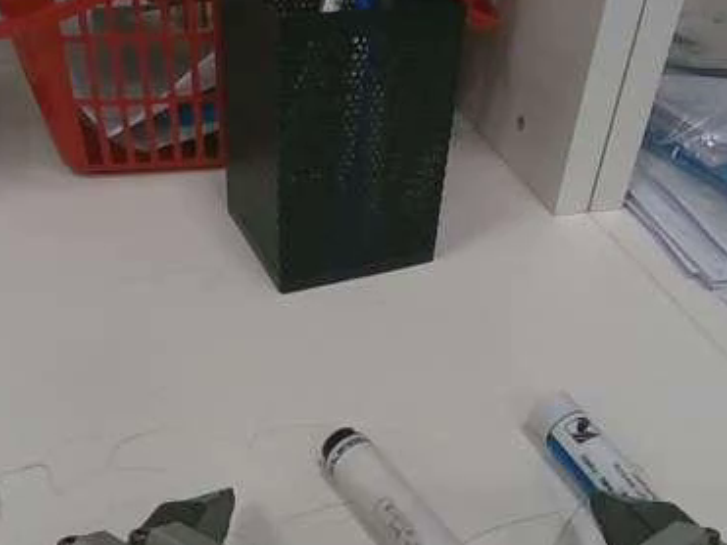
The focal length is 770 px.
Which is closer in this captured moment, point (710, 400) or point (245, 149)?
point (710, 400)

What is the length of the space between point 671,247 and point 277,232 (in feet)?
0.599

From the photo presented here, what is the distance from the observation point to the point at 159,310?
298mm

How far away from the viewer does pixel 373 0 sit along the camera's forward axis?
309mm

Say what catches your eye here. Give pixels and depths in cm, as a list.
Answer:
- blue pen (592, 455): 22.8 cm
- black pen (390, 506): 21.6 cm

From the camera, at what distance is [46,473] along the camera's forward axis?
23.0cm

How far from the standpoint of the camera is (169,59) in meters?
0.345

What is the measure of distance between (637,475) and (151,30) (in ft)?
0.855

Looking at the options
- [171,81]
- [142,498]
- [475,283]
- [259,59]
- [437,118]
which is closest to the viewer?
[142,498]

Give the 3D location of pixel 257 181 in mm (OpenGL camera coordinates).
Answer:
(-41, 35, -306)

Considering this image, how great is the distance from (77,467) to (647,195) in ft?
0.938

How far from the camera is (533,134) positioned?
0.387m

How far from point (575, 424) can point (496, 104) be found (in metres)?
0.230

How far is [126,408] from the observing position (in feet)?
0.832

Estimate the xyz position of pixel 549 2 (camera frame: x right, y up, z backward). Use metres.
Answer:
(0.086, 0.124, -0.361)

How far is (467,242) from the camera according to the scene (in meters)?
0.352

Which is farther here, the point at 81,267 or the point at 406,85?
the point at 81,267

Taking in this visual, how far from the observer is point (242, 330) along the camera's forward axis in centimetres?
29.0
